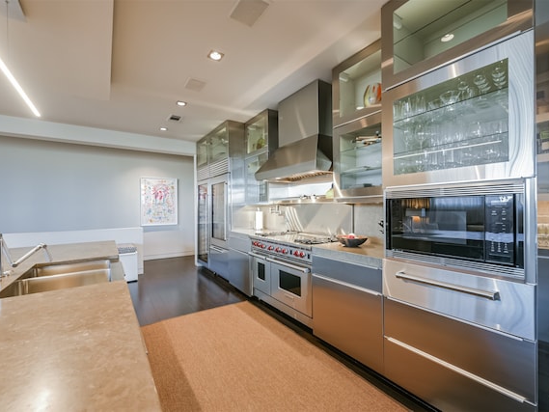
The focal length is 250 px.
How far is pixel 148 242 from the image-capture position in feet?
20.7

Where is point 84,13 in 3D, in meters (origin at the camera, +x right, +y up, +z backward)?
(-1.38, 1.39, -1.80)

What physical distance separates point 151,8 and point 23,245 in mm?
4495

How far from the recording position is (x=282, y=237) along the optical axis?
3229mm

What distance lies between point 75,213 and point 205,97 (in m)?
4.19

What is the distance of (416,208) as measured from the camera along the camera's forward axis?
181 centimetres

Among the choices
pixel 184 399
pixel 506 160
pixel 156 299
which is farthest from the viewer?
pixel 156 299

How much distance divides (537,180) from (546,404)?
1.12 m

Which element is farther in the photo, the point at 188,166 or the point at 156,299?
the point at 188,166

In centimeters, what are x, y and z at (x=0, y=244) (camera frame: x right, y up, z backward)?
(-172, -24, -155)

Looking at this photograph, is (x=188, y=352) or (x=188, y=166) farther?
(x=188, y=166)

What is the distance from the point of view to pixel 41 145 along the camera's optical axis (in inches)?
200

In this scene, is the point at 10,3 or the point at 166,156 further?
the point at 166,156

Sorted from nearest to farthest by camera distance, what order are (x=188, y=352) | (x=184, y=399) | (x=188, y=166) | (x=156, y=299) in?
(x=184, y=399) → (x=188, y=352) → (x=156, y=299) → (x=188, y=166)

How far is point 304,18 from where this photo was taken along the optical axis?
2100mm

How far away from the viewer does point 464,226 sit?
1588mm

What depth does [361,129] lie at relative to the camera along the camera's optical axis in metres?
2.45

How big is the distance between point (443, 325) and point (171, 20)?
9.84 feet

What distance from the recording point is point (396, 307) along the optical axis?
1809 mm

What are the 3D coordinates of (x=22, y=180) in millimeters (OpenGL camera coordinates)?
(-4981, 495, -4902)

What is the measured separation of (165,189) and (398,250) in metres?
5.98

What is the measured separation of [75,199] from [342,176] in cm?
573

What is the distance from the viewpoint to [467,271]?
4.97 ft
